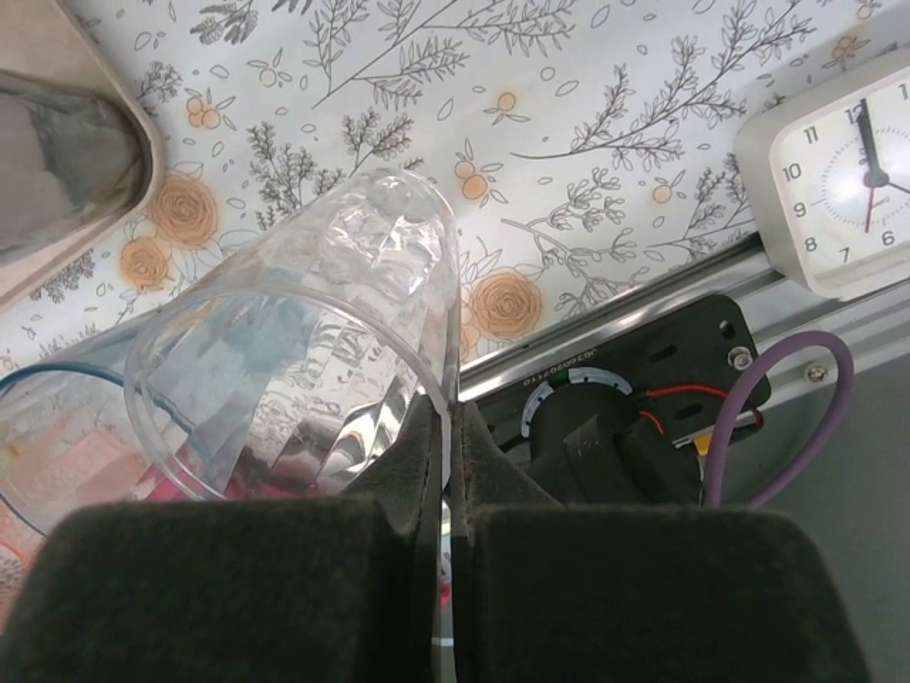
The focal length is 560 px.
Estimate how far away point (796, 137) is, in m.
0.237
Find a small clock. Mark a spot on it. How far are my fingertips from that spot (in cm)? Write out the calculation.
Where the fingertips would meet: at (451, 411), depth ≈ 14.9 cm
Small clock: at (822, 160), depth ≈ 23.9 cm
Ahead = object depth - fingertip depth = 23.9 - 14.9 = 9.0 cm
Right of the fingertips ≈ 15.9 cm
Down from the fingertips ≈ -9.7 cm
Distance = sqrt(ahead^2 + right^2 + down^2) = sqrt(9.0^2 + 15.9^2 + (-9.7)^2) = 20.7 cm
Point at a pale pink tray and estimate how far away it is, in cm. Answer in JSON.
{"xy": [46, 46], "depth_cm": 26.8}
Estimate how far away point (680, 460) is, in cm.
22.2
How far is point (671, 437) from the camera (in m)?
0.318
